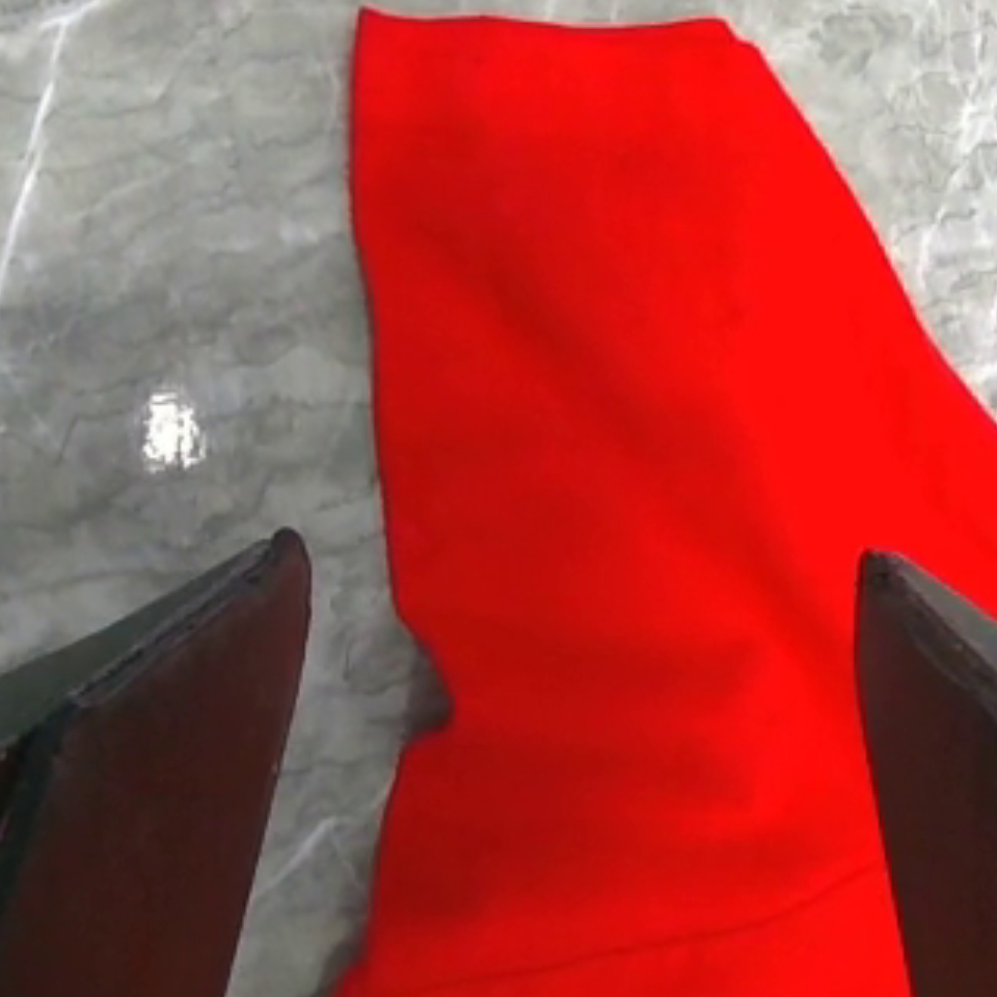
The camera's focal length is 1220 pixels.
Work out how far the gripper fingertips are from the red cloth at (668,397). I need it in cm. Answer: That's about 11.2 cm.
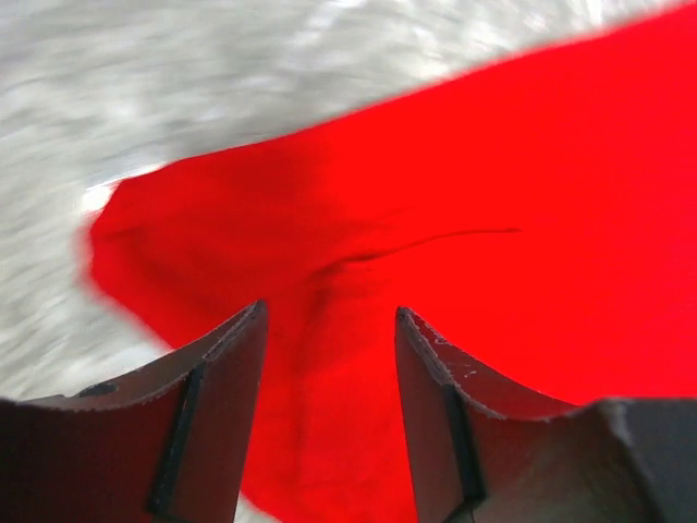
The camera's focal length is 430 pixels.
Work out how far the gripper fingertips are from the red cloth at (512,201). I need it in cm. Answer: That's about 19.1 cm.
